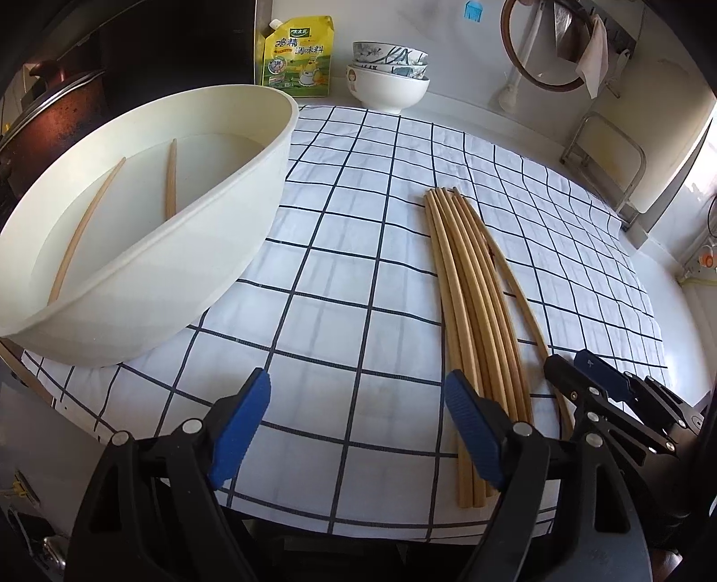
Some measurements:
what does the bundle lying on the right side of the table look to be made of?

Wood or bamboo

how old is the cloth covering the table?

Can't tell its age from a photo

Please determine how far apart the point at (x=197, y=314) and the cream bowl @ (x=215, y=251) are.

About 4.5 cm

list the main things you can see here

Oval basin, sticks, stacked bowls, yellow-green bag, checked cloth, lidded pot

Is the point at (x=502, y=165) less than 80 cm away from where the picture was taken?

Yes

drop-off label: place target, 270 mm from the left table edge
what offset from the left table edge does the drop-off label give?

The label gives 270 mm from the left table edge.

